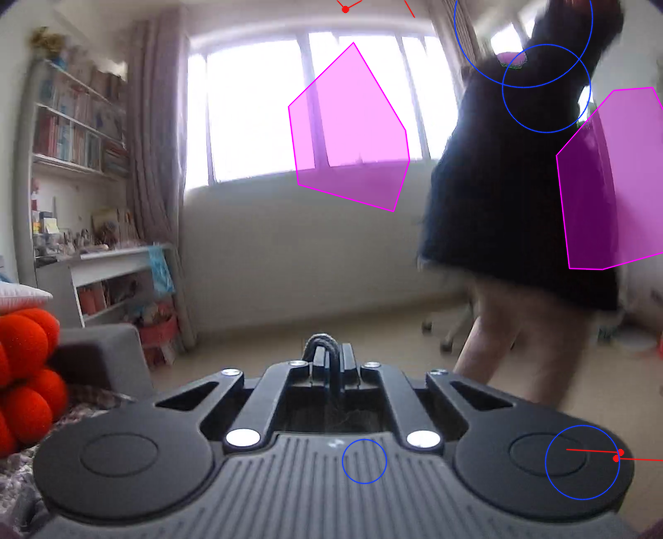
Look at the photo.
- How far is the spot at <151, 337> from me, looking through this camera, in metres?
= 1.61
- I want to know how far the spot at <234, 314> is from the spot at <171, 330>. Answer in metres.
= 0.47
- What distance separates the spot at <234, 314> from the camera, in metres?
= 2.05
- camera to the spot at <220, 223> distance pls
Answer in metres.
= 1.97
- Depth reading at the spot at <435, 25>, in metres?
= 1.82
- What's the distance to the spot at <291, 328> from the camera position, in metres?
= 2.09
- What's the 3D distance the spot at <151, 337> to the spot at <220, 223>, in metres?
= 0.88
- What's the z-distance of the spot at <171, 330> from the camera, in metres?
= 1.72
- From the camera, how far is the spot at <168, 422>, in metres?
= 0.06
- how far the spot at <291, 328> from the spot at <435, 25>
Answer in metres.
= 2.71
